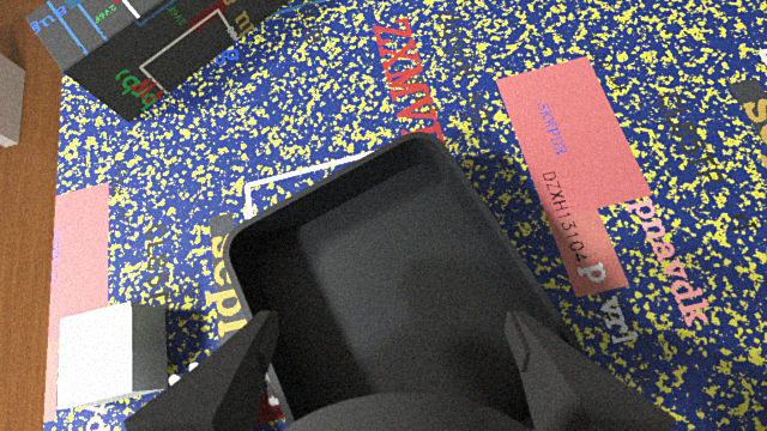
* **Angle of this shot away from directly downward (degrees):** 20
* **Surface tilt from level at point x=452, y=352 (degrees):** 0
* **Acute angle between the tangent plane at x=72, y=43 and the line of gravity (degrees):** 90
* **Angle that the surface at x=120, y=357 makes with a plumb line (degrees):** 90
